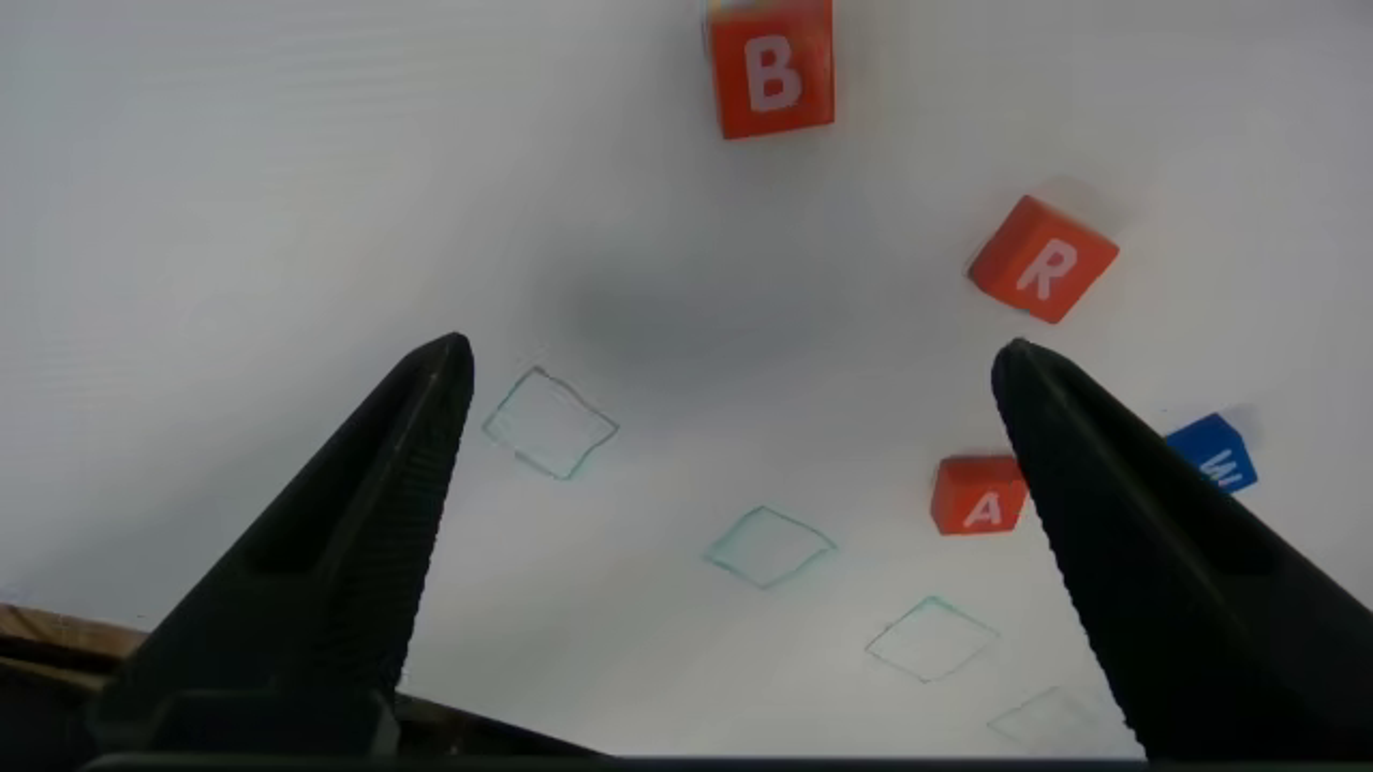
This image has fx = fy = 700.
The breadth of the block at x=1045, y=256 is about 3.2 cm.
